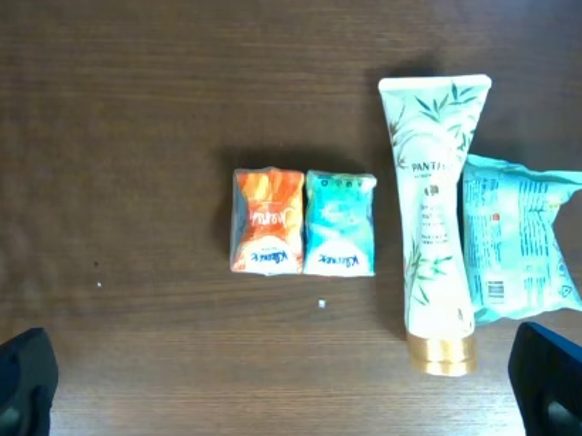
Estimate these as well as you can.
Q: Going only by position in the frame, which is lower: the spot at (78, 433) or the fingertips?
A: the spot at (78, 433)
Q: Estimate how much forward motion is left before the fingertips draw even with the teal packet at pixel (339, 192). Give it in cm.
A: 22.0 centimetres
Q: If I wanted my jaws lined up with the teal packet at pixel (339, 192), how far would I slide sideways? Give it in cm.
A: 3.7 centimetres to the right
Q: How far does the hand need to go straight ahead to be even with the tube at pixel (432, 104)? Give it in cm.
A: 24.4 centimetres
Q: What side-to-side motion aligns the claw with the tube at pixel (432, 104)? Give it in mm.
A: 101 millimetres to the right
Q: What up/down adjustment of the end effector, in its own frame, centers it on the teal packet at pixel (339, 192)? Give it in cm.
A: 7.3 centimetres down
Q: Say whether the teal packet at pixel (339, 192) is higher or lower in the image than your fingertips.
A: higher
